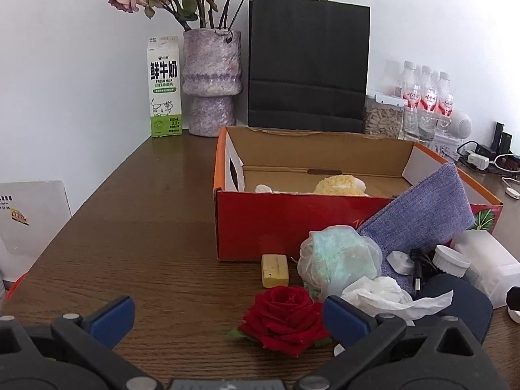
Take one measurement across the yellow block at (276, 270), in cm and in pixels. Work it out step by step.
Actual size ≈ 2.2 cm
Edge pixels: (261, 271), (288, 270)
Size in the image = √((288 - 261)² + (271 - 270)²) = 27 px
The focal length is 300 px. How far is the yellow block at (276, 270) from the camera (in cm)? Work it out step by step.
Depth = focal length · actual size / size in the image = 300 · 2.2 / 27 = 24.4 cm
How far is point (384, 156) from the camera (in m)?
0.432
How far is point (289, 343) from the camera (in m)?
0.167
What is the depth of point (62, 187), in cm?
83.4
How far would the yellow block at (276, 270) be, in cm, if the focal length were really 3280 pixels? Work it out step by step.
Depth = focal length · actual size / size in the image = 3280 · 2.2 / 27 = 267.3 cm
